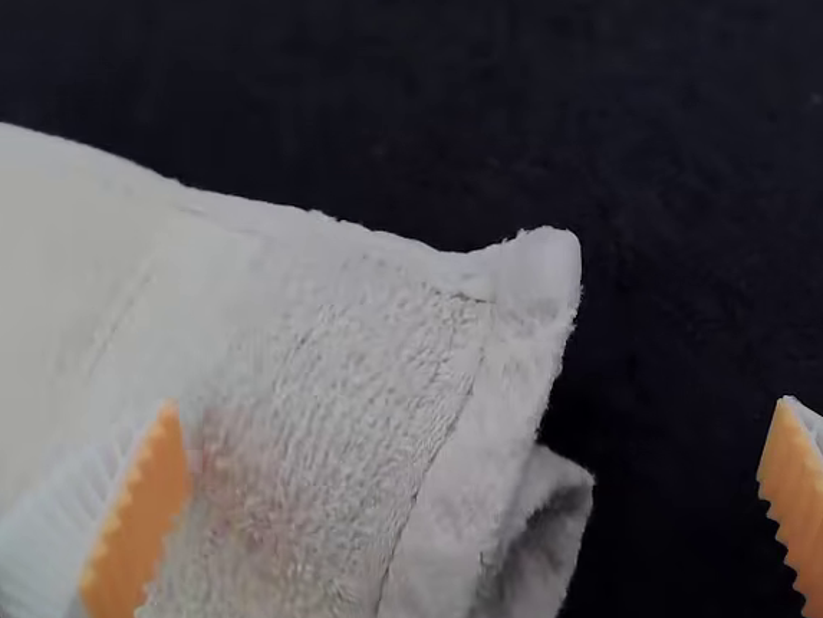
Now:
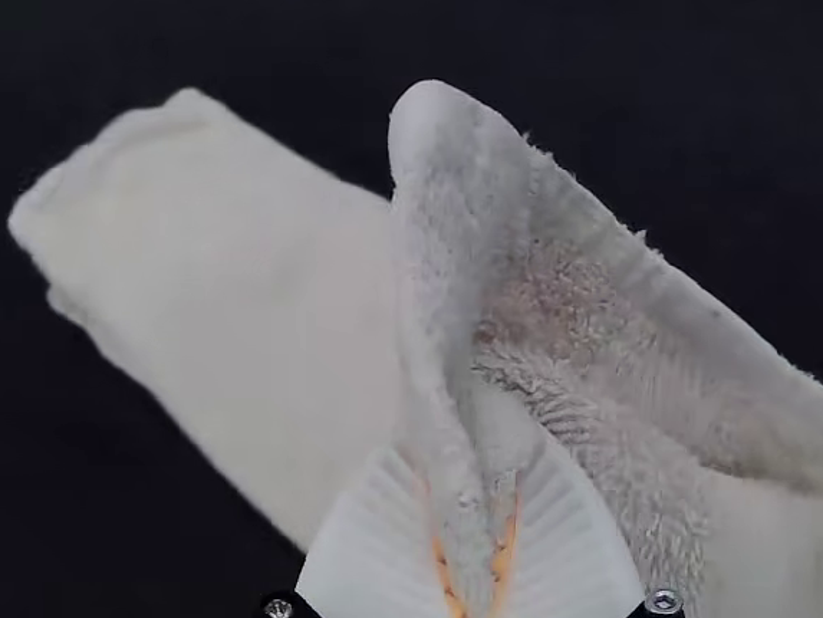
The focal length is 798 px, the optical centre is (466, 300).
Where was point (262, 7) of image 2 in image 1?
out of view
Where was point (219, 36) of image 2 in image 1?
out of view
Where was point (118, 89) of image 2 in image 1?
out of view
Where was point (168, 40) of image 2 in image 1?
out of view
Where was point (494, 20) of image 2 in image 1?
out of view
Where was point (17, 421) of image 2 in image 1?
out of view
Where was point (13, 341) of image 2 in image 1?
out of view
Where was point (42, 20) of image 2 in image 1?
out of view
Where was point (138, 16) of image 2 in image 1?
out of view
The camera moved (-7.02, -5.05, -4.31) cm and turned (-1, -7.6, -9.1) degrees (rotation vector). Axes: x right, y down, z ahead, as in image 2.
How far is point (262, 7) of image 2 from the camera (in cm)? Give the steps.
Same point in image 1: out of view, so can't triangulate
Depth ~ 33.6 cm
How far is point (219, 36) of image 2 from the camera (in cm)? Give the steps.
Same point in image 1: out of view, so can't triangulate
Depth ~ 33.9 cm
